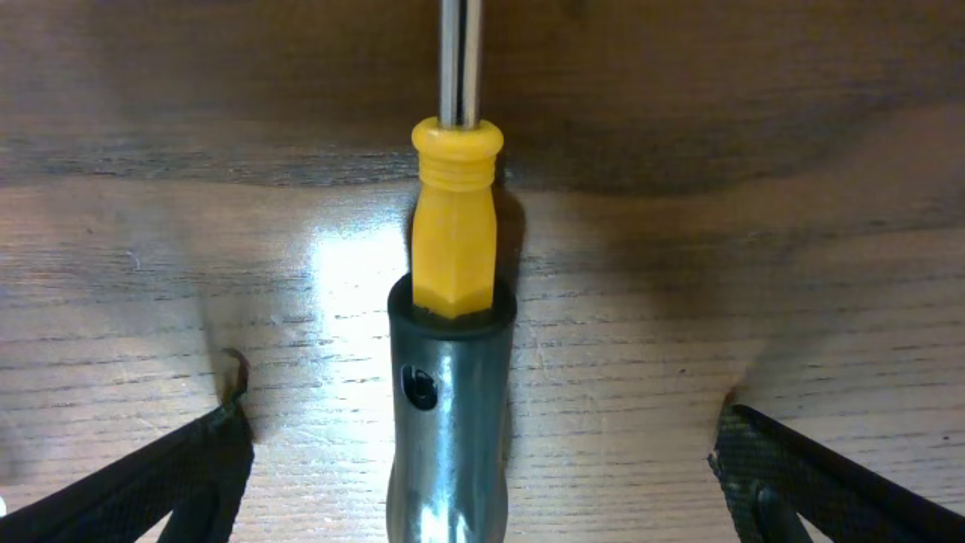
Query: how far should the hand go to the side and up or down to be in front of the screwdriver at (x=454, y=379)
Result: left by 0.003 metres, up by 0.030 metres
